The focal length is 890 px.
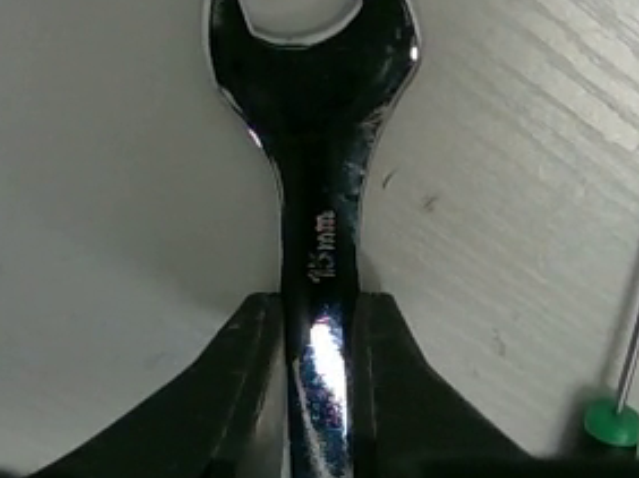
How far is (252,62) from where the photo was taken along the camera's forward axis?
126 mm

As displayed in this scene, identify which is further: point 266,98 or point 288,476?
point 288,476

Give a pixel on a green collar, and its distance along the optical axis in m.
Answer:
[612,427], 0.153 m

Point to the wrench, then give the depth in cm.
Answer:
(311,89), 12.7 cm

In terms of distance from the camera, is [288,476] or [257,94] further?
[288,476]

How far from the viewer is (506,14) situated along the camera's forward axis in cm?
12.6

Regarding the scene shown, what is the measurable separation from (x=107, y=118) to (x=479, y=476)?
107 millimetres

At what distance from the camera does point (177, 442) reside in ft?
0.281

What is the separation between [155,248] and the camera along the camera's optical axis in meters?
0.141

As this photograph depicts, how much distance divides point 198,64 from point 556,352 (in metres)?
0.077

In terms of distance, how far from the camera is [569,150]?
0.442 ft

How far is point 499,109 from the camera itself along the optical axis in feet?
0.432

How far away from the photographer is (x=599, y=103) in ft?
0.432

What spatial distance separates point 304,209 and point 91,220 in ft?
0.109

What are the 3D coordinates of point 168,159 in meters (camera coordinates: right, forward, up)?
(-0.023, 0.134, 0.012)

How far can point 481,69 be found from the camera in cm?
12.9

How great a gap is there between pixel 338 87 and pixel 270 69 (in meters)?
0.010

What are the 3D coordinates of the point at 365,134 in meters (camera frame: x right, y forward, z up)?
(0.007, 0.130, 0.015)
